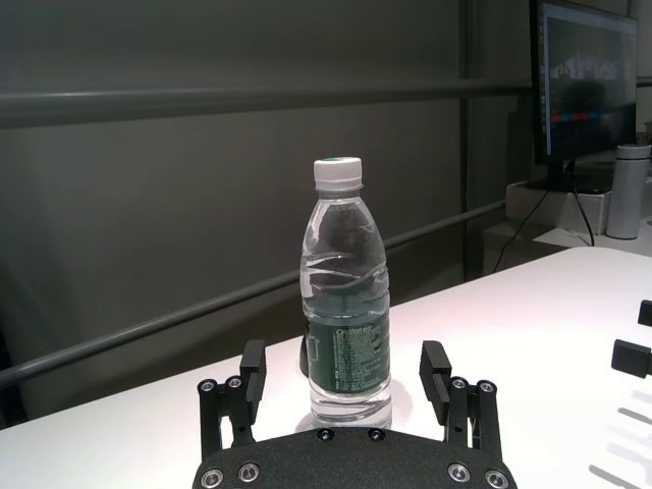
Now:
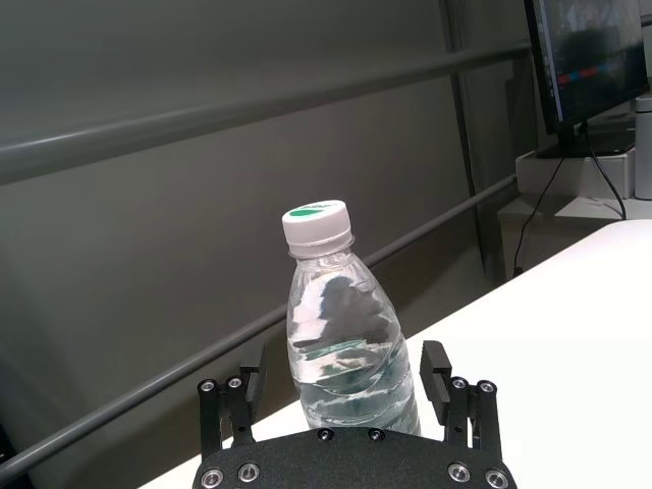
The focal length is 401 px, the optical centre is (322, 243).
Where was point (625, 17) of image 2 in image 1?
[621, 75]
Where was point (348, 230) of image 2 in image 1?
[360, 178]
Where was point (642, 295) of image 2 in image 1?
[582, 300]
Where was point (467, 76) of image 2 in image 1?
[474, 103]
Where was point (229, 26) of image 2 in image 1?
[269, 22]
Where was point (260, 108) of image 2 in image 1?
[287, 97]
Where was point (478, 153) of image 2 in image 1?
[474, 175]
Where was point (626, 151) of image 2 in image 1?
[603, 192]
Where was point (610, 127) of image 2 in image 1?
[595, 171]
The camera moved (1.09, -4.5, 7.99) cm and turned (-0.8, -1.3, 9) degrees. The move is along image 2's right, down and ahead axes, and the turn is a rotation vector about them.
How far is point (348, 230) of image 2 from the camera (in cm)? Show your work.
Match in image 1: (360, 178)
Lens distortion: small
With the camera's turn undone = (360, 178) rotated by (0.8, 1.3, -9) degrees = (358, 166)
Parallax in y = 166 - 230 = -64 px
Pixels from centre = 166 - 243 = -77 px
Depth = (focal length * move down - pixels from centre * move ahead) / parallax = (401 * (-4.5) - (-77) * 7.99) / (-64) = (-1804.5 - (-615.23)) / (-64) = -1189.27 / (-64) = 18.6 cm
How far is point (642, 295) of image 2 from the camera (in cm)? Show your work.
Match in image 1: (582, 300)
Lens distortion: small
With the camera's turn undone = (582, 300) rotated by (0.8, 1.3, -9) degrees = (600, 253)
Parallax in x = 600 - 642 = -42 px
Pixels from centre = 600 - 322 = 278 px
Depth = (focal length * move right - pixels from centre * move ahead) / parallax = (401 * 1.09 - 278 * 7.99) / (-42) = (437.09 - 2221.22) / (-42) = -1784.13 / (-42) = 42.5 cm
